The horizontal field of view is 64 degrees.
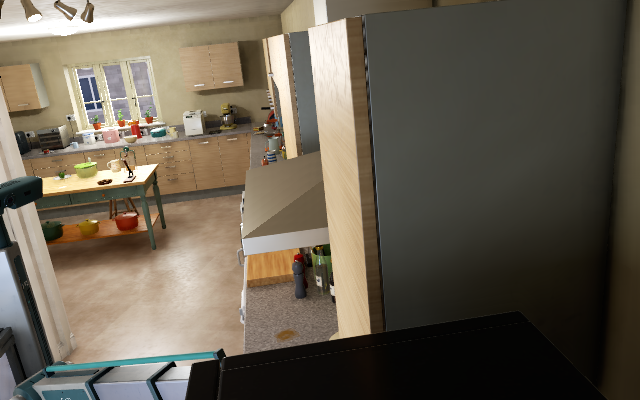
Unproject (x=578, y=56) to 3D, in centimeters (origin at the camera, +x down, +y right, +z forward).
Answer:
(-16.3, 29.3, 57.6)

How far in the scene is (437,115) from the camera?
0.58 meters

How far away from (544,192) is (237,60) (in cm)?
683.6

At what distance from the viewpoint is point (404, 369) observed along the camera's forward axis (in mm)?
475

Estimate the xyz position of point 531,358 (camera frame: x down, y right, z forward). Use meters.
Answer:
(0.147, 0.197, 0.472)

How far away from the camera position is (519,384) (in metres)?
0.44

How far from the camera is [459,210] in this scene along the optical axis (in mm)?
615

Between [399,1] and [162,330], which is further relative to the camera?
[162,330]

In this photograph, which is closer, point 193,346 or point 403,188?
point 403,188

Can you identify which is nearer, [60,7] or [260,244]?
[260,244]

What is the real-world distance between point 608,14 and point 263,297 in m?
2.05

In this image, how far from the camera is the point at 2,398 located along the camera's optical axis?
1.57 metres

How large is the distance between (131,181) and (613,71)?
529.0 centimetres

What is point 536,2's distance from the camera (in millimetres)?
552

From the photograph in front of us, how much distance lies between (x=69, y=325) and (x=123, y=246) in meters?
2.06

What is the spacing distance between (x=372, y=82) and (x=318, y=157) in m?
0.87

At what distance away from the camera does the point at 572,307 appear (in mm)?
678

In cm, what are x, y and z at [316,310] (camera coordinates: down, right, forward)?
(48.9, -1.5, 224.8)

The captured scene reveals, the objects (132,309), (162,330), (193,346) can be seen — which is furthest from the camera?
(132,309)

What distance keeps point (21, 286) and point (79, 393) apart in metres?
0.44

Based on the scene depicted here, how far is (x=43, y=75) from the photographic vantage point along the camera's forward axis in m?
7.08

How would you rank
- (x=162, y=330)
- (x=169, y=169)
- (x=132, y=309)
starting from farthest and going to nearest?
(x=169, y=169), (x=132, y=309), (x=162, y=330)

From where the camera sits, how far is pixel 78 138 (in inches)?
290.00
